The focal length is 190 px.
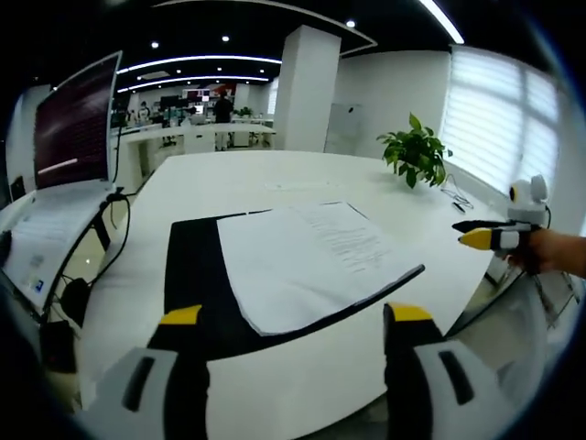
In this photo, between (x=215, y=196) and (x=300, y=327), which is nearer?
(x=300, y=327)

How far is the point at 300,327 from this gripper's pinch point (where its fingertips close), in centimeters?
13.6

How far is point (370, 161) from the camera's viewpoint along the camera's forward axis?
1294mm

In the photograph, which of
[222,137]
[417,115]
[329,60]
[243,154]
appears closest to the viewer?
[243,154]

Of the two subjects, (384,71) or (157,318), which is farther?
(384,71)

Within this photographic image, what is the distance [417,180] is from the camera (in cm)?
79.0

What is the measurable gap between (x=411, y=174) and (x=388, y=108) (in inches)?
97.25

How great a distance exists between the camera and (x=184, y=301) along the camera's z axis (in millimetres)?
229

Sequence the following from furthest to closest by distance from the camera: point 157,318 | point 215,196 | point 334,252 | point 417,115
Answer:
point 417,115
point 215,196
point 334,252
point 157,318

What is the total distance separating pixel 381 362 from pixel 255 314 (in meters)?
0.18

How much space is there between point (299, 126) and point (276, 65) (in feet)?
14.07

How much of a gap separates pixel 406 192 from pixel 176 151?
15.296 ft

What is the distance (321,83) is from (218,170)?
2.66m

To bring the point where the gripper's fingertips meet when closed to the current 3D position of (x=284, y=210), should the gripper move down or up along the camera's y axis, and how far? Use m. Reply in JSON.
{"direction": "up", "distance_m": 0.081}

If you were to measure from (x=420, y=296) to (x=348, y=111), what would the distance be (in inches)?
139.48

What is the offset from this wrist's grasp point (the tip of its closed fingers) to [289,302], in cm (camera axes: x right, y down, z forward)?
(-1.0, 5.9, 14.2)

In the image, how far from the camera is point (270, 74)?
217.81 inches

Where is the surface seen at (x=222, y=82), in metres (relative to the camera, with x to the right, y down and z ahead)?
(-2.621, -4.990, 5.394)

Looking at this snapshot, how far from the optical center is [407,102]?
209.6 centimetres

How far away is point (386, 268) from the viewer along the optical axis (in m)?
0.33

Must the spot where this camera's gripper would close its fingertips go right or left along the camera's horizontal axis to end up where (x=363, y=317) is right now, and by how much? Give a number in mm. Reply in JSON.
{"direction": "right", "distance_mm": 100}

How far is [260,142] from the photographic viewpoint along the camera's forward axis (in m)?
4.85

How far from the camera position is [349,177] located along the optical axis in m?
0.84

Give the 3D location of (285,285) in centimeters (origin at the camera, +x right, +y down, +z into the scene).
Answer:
(-1.4, 10.1, 28.3)

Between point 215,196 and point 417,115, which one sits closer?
point 215,196

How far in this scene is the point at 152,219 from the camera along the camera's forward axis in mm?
380

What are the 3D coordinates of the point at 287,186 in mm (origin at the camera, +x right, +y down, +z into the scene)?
(-25, -110, 637)
